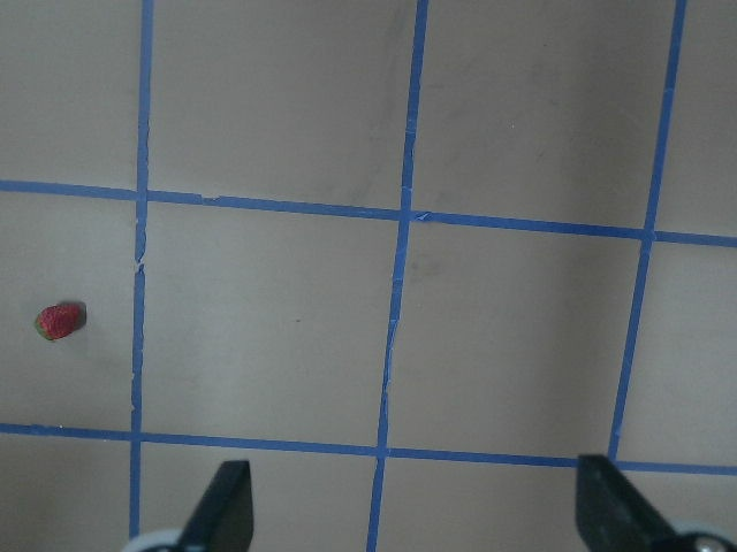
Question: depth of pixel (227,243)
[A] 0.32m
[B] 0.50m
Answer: [B] 0.50m

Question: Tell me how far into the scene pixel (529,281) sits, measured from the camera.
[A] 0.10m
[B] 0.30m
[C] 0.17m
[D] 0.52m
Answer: [D] 0.52m

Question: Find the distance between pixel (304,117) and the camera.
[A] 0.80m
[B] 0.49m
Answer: [B] 0.49m

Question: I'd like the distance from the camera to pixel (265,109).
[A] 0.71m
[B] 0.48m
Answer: [B] 0.48m

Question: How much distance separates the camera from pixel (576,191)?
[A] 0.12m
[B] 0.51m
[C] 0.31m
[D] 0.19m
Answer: [B] 0.51m

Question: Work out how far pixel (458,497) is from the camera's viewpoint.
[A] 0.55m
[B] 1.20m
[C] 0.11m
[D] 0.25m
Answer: [A] 0.55m

